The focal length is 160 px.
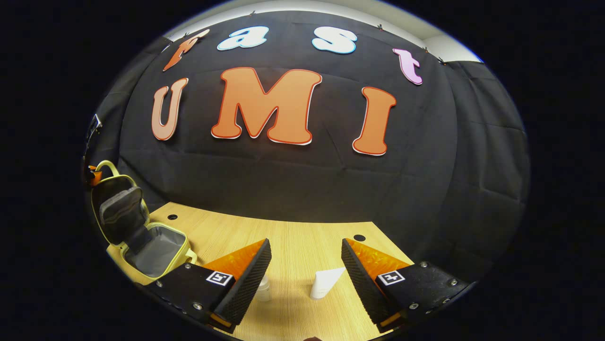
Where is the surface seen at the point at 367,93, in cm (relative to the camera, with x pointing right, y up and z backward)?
(21.8, 31.4, -40.7)

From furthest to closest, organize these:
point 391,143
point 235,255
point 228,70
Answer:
1. point 391,143
2. point 228,70
3. point 235,255

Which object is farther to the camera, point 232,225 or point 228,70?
point 232,225

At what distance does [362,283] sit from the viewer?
0.234ft

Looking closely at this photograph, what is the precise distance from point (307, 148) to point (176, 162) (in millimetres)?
531

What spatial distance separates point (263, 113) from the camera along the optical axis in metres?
0.415

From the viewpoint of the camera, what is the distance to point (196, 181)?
0.497 m

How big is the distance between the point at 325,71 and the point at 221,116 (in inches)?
14.85

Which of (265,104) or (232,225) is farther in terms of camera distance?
(232,225)

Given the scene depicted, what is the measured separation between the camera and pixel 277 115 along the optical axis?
1.383ft

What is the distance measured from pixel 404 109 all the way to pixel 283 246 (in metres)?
0.722

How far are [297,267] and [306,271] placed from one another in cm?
2.9

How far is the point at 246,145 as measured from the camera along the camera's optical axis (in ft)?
1.501

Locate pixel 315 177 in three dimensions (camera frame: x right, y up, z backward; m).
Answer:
(0.044, -0.010, -0.524)

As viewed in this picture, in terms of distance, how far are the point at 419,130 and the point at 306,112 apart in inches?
19.04

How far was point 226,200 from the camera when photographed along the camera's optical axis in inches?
21.42

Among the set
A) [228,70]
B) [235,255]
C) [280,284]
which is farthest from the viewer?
[228,70]

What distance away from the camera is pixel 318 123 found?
444 mm

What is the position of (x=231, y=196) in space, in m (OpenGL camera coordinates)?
(-0.277, -0.092, -0.538)

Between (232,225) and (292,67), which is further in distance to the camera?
(232,225)

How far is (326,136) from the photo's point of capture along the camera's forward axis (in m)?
0.464

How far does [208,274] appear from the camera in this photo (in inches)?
2.36

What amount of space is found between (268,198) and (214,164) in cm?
24.7
